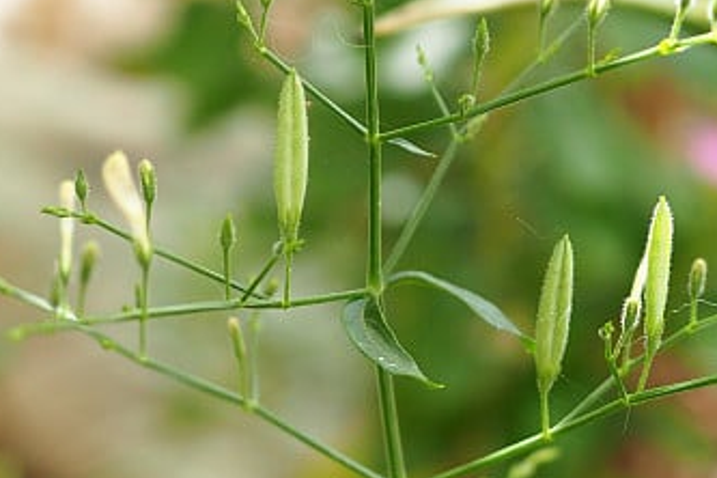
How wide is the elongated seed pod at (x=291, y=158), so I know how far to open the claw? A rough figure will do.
3 mm.
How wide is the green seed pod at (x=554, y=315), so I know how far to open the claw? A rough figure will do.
3 mm.
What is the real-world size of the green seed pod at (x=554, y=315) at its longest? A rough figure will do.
16 mm.
